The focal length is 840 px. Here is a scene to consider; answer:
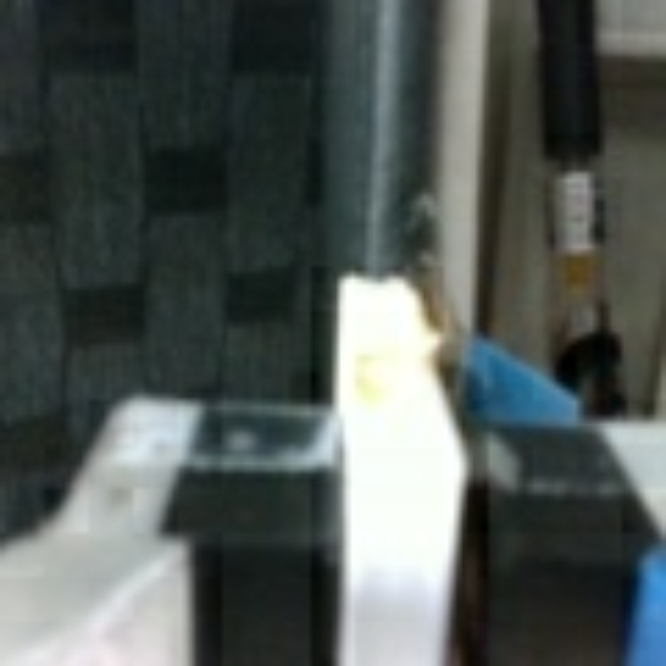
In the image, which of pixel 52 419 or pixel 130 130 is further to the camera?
pixel 52 419

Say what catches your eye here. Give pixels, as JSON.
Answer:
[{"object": "white block", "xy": [396, 485]}]

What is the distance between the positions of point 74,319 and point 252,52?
139mm

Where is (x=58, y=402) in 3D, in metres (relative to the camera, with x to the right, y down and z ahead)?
(-0.139, 0.020, 0.390)

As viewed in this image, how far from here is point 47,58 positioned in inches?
12.75

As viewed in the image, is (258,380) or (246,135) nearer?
(246,135)

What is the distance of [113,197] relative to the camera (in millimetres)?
357

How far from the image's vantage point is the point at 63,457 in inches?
15.94

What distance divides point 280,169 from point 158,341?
9.9 centimetres

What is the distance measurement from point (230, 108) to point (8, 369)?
0.150 m

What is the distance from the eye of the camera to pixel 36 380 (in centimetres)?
38.0

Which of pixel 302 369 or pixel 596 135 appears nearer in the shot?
pixel 596 135

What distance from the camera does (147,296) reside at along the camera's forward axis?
38.4cm

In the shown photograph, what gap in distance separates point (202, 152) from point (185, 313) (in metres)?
0.076

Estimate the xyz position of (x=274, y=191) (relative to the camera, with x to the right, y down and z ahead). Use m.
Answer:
(-0.039, -0.078, 0.389)

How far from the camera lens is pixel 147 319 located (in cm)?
38.9

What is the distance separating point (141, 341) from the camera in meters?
0.393

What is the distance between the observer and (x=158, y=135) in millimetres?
354
